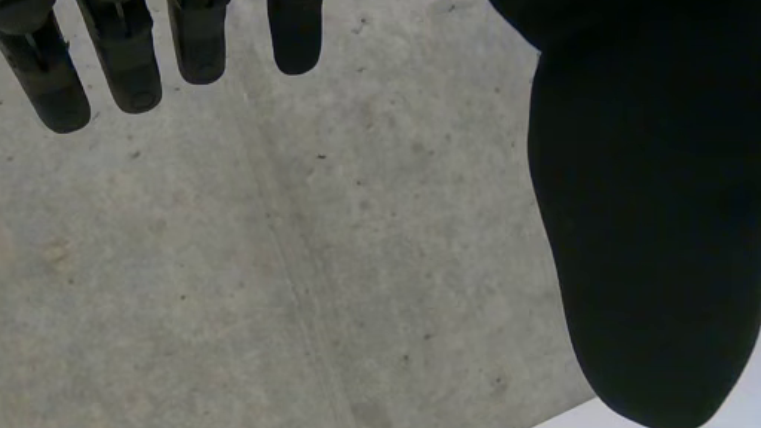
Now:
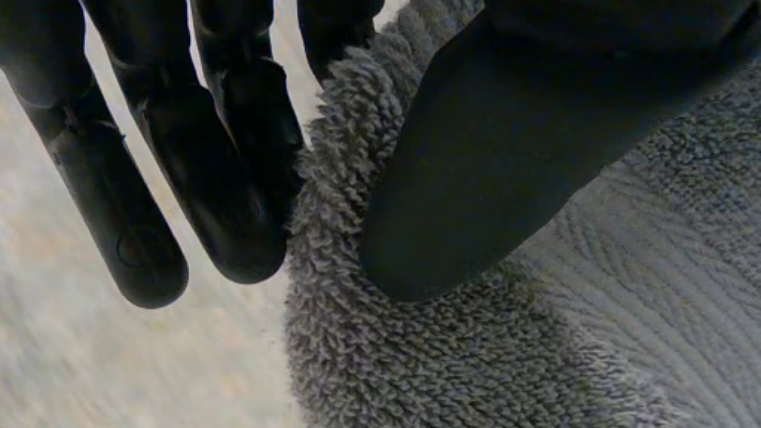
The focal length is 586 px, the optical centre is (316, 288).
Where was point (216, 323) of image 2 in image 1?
[88, 422]
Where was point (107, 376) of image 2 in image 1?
out of view
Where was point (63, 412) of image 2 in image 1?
out of view
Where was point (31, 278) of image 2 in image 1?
out of view
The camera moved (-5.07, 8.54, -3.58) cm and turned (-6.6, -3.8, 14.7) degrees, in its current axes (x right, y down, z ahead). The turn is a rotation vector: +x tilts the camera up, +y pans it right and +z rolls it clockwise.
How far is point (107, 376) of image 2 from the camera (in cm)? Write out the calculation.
Match in image 1: out of view, so can't triangulate
Depth by eye ≈ 69.3 cm
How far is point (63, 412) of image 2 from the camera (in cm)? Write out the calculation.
Match in image 1: out of view, so can't triangulate
Depth by eye ≈ 68.5 cm
